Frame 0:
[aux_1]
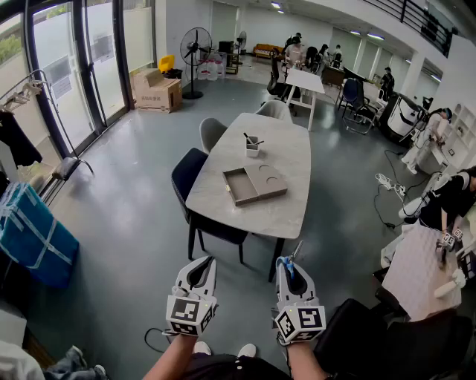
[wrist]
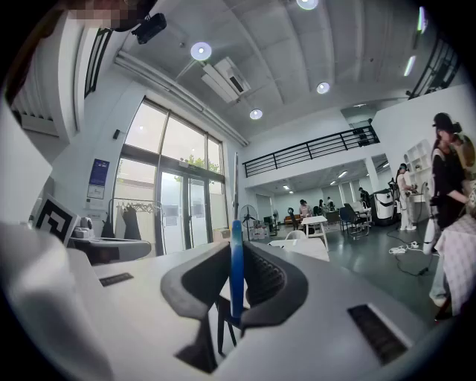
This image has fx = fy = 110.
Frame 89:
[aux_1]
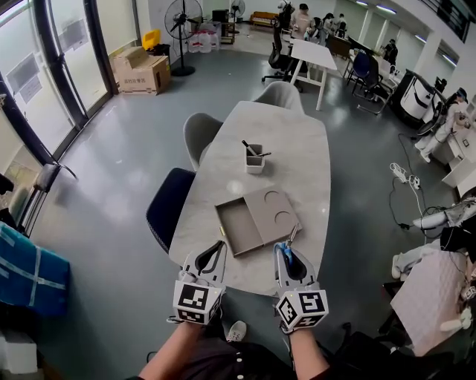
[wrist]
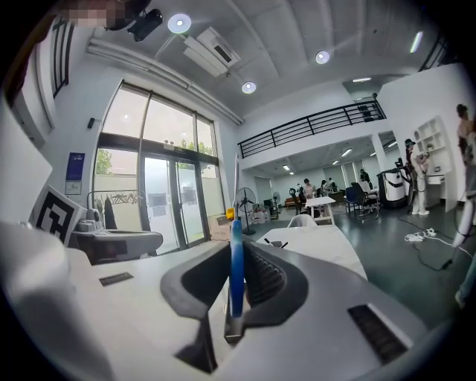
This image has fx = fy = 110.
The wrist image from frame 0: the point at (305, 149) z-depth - 3.90 metres
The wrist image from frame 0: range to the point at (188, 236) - 2.62 metres
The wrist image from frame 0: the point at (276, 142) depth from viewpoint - 4.61 metres
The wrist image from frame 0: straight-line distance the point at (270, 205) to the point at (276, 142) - 4.16 metres
